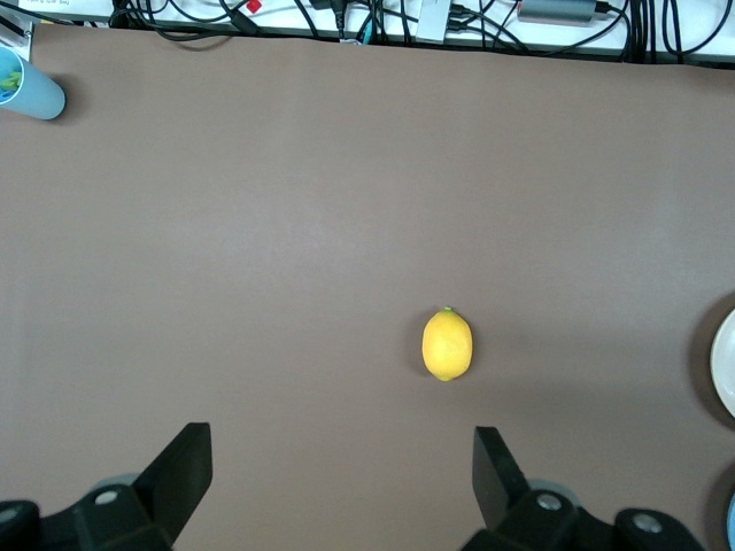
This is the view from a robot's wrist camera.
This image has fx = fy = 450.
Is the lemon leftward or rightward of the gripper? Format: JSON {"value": "right"}
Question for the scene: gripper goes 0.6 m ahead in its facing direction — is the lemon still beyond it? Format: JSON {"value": false}
